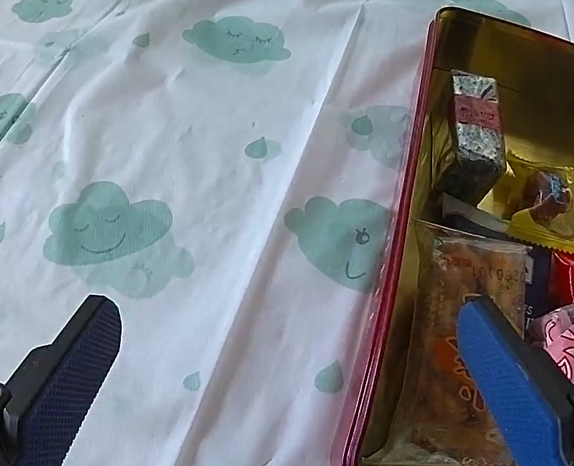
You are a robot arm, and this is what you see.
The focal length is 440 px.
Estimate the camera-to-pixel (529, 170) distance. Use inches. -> 7.7 inches
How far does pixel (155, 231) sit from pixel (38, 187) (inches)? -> 3.0 inches
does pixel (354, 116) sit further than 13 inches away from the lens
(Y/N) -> N
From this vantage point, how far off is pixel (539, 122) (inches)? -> 9.2 inches
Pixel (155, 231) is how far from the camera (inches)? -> 8.0 inches
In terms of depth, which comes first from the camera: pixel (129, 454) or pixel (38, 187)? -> pixel (129, 454)
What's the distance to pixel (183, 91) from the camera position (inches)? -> 9.6 inches
